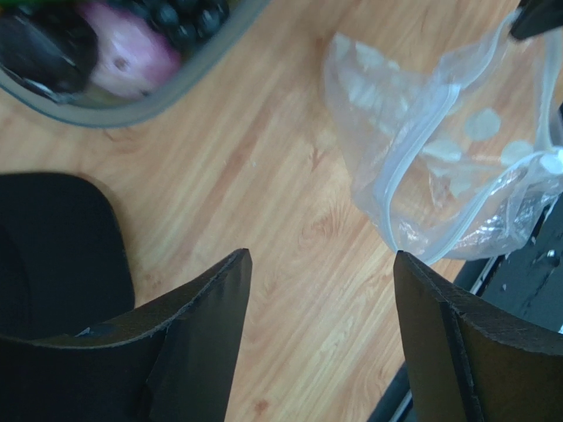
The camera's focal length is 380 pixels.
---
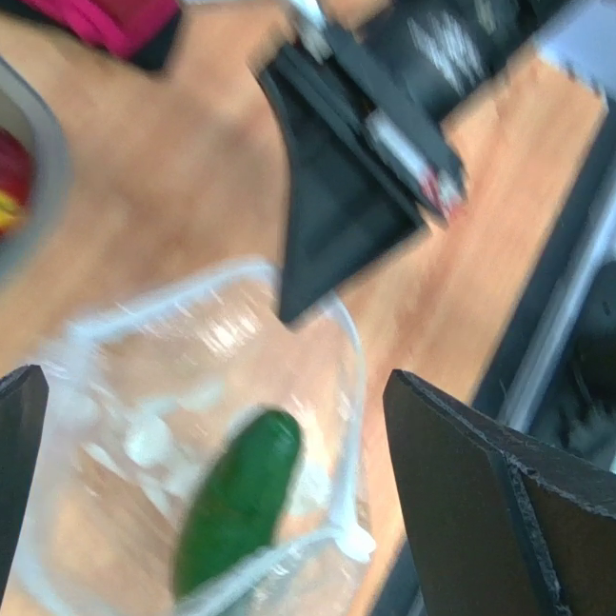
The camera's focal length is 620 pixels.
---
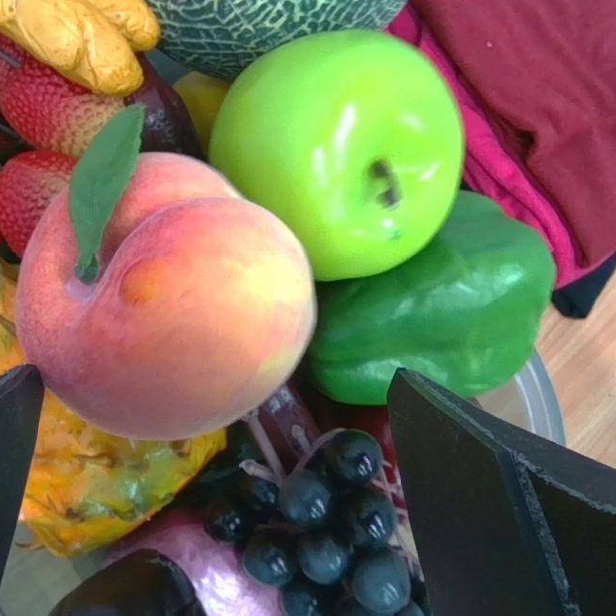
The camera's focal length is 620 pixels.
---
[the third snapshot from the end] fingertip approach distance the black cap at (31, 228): 4.1 in
